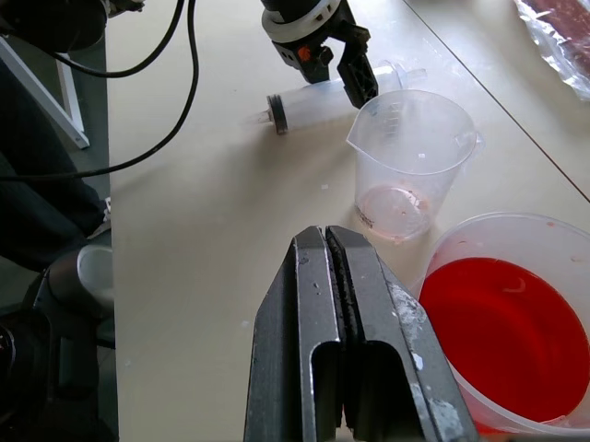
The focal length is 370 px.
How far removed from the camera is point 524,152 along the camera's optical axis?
304mm

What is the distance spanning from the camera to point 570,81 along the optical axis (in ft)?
1.039

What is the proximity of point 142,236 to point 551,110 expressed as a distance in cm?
38.0

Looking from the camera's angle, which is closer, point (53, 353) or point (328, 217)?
point (328, 217)

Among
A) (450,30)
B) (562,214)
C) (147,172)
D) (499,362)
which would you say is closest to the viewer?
(499,362)

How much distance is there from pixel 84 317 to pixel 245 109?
0.287 meters

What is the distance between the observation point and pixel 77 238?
101.9 centimetres

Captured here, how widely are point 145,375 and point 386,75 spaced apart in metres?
0.324

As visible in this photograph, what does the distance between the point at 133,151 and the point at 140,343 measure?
18.5 centimetres

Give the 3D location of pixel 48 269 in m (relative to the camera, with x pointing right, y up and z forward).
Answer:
(-0.278, -0.057, 0.422)

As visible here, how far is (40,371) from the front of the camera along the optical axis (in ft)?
1.044

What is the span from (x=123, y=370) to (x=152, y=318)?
0.126 feet

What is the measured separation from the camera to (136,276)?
0.279 metres

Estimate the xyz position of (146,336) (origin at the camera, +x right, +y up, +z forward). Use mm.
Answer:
(-98, -82, 254)

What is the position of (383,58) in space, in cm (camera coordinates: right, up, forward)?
(10.6, 17.5, 38.6)

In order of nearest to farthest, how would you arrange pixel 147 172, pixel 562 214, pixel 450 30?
pixel 562 214 < pixel 147 172 < pixel 450 30

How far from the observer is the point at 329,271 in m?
0.071

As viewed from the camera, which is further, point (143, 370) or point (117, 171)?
point (117, 171)

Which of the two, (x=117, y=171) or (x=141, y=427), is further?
(x=117, y=171)

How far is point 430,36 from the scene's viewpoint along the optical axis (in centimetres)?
39.9

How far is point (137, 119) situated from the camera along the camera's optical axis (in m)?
0.367

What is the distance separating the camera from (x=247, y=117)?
0.357 meters
